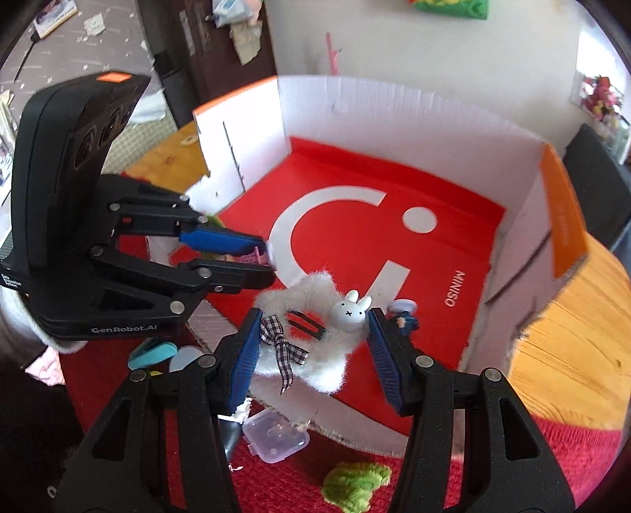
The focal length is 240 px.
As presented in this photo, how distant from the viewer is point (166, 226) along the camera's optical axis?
138 mm

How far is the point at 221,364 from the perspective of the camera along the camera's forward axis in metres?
0.074

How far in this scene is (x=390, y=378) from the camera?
7.6 centimetres

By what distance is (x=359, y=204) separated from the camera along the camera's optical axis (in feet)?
0.763

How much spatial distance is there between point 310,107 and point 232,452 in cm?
31.5

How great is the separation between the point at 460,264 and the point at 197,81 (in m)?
1.162

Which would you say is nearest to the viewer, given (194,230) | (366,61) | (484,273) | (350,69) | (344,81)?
(194,230)

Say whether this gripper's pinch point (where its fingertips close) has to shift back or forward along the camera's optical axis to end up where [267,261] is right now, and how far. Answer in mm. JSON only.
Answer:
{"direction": "forward", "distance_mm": 27}

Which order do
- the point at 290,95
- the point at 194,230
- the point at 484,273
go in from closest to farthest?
the point at 194,230 < the point at 484,273 < the point at 290,95

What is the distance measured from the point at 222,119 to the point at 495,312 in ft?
0.928

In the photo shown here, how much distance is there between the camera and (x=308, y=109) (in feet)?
0.775

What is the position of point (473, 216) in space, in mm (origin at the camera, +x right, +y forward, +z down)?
(155, 199, -35)

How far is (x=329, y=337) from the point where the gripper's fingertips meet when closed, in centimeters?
2.6

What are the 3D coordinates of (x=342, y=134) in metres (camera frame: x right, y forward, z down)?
(0.031, 0.237, -0.125)

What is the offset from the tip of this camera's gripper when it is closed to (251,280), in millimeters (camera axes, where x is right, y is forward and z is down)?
(-39, 14, -19)

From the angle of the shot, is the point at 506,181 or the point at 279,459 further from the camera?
the point at 506,181

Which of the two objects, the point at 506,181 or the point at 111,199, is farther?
the point at 506,181

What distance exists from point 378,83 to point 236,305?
0.741 ft

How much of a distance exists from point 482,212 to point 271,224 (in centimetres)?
20.5

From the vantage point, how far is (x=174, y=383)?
2.59 inches

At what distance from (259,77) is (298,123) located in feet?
4.459

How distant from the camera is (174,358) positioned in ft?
0.487

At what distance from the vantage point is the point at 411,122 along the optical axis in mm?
184

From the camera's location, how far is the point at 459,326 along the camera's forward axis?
146mm

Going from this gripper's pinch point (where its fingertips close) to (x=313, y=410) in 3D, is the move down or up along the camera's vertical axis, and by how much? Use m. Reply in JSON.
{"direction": "down", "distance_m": 0.042}

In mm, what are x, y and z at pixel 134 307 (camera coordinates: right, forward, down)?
(-81, 87, 25)

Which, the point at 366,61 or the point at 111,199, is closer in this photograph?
the point at 111,199
